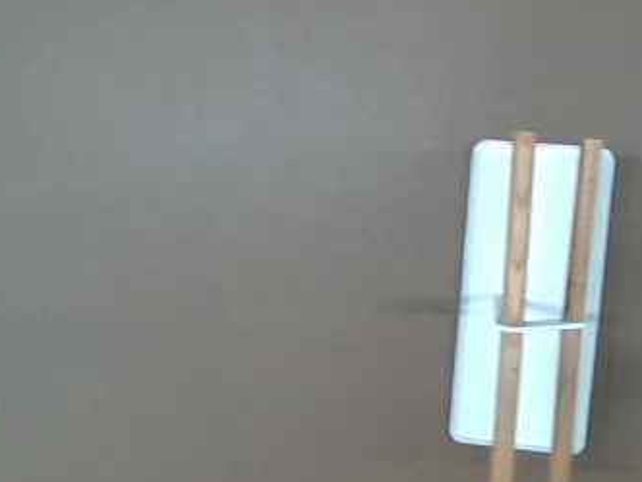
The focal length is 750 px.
From the lens, the spot at (364, 376) is about six hundred nine millimetres away.
Of the spot at (49, 465) and the spot at (385, 64), the one with the larger depth is the spot at (49, 465).
The straight-line distance between the spot at (364, 376) and the spot at (513, 91) is two hundred fifty-five millimetres.
From the look of it, the spot at (60, 163) is six hundred fifty-four millimetres from the camera.
From the lens, the spot at (277, 24) is about six hundred four millimetres away.
